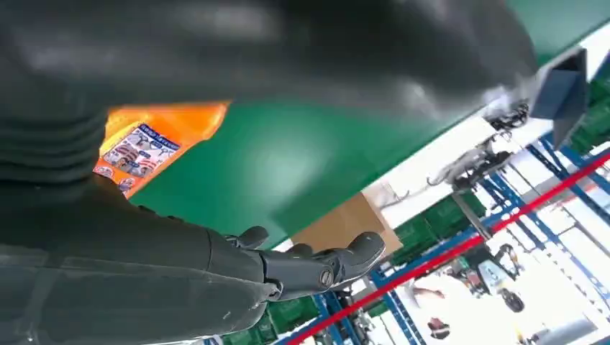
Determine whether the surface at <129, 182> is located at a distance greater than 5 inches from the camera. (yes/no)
Yes.
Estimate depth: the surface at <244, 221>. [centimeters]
The surface at <244, 221> sits about 59.0 centimeters away.
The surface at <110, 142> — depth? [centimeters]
I'd estimate 25.7 centimeters.
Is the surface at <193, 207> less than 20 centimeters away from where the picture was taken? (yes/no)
No.
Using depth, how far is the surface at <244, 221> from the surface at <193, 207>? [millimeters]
Close to 126 millimeters.
